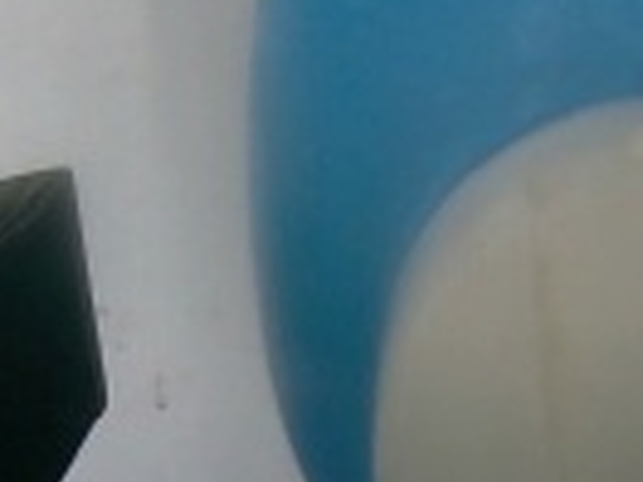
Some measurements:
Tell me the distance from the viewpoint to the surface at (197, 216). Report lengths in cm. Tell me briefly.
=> The surface at (197, 216) sits about 30.2 centimeters away.
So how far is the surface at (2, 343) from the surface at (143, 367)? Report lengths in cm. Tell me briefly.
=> Approximately 23.5 centimeters.
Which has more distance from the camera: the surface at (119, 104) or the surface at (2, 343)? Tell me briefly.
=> The surface at (119, 104) is further.
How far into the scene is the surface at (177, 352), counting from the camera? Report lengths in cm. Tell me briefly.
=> Depth: 31.5 centimeters.
